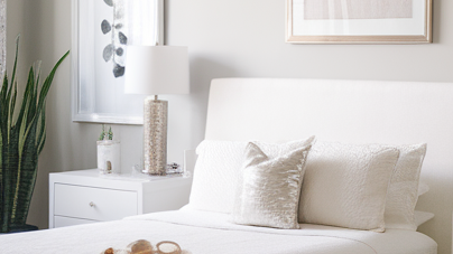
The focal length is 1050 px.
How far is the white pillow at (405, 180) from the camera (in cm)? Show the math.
Edges: (410, 145), (397, 225)
True span ≈ 33.2 cm
Span in the image = √((410 - 397)² + (225 - 145)²) = 81 px
Distance from the camera = focal length × true span / span in the image = 1050 × 33.2 / 81 = 430.4 cm
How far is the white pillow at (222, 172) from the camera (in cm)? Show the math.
Edges: (223, 140), (212, 212)
True span ≈ 31.9 cm
Span in the image = √((223 - 212)² + (212 - 140)²) = 73 px
Distance from the camera = focal length × true span / span in the image = 1050 × 31.9 / 73 = 458.8 cm
